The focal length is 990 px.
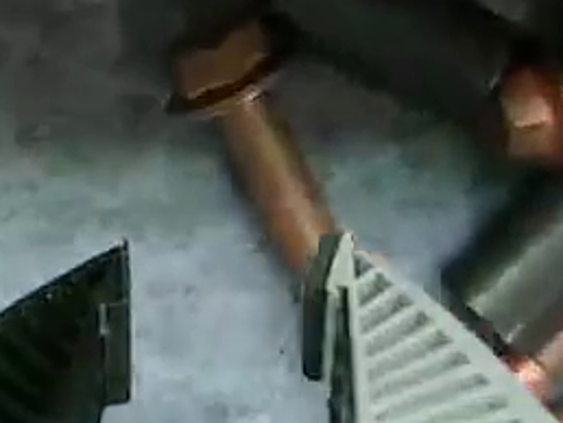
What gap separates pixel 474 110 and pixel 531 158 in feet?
0.04

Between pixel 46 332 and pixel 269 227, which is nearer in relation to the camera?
pixel 46 332

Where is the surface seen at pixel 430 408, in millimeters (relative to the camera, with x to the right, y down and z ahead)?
(14, 19, 103)

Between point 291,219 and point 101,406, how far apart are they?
0.04 metres

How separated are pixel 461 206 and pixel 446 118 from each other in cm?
1.4

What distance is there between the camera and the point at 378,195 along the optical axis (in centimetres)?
15.0

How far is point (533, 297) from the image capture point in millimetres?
146

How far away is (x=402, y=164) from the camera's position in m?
0.15

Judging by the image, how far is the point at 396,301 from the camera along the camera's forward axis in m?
0.12

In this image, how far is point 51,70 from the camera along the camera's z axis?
0.446 ft

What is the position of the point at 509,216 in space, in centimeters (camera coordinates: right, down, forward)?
(3.2, 0.1, 14.8)

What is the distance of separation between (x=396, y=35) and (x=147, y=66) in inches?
1.37

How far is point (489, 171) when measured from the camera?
0.15 m

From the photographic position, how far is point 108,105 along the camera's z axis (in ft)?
0.46

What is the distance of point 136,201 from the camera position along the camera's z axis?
0.14 meters

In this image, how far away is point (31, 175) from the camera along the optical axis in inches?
5.53

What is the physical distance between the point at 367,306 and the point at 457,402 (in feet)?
0.06

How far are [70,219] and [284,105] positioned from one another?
3.5cm

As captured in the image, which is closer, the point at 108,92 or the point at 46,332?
the point at 46,332

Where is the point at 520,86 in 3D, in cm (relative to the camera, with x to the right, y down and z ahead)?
(3.1, -1.7, 13.5)
